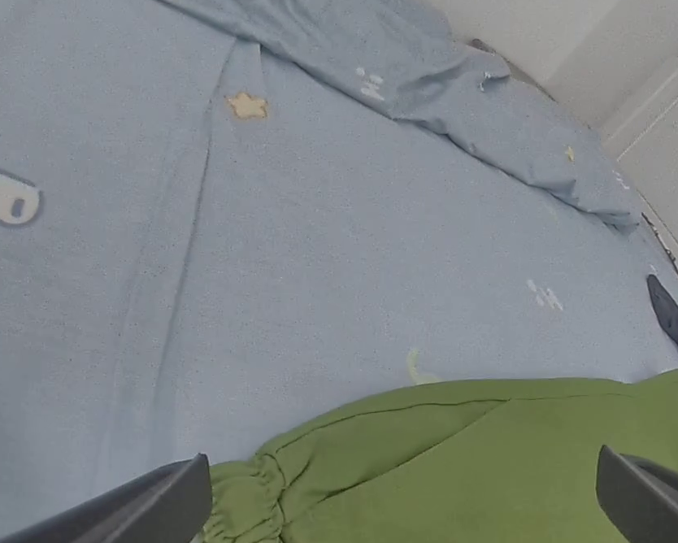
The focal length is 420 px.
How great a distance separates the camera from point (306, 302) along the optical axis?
0.708 feet

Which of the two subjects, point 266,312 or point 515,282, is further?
point 515,282

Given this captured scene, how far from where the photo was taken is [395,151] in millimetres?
381

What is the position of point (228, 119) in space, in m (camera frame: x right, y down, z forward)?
(-0.077, -0.103, 0.278)

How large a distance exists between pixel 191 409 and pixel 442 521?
0.109 m

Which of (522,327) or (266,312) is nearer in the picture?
(266,312)

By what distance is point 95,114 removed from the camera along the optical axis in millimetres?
216

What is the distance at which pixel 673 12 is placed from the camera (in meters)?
0.981

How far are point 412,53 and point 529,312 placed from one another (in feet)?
1.110

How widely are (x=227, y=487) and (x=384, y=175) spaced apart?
0.265m

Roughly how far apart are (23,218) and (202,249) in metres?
0.082

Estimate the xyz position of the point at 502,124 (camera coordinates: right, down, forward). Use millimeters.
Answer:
(216, -197, 517)

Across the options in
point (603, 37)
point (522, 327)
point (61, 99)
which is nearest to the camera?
point (61, 99)

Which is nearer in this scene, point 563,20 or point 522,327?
point 522,327

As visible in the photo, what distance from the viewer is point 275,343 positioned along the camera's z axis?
0.629ft

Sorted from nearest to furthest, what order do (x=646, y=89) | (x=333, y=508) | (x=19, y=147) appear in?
1. (x=333, y=508)
2. (x=19, y=147)
3. (x=646, y=89)

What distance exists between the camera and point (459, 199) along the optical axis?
391mm

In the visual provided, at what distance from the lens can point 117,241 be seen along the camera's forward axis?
0.593ft

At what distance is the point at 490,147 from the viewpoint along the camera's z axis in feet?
1.653

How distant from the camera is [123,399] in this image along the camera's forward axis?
143 mm

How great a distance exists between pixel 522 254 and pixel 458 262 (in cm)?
11.5

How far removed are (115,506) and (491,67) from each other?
2.284 feet

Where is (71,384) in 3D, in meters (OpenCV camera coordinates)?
(-0.095, 0.040, 0.136)
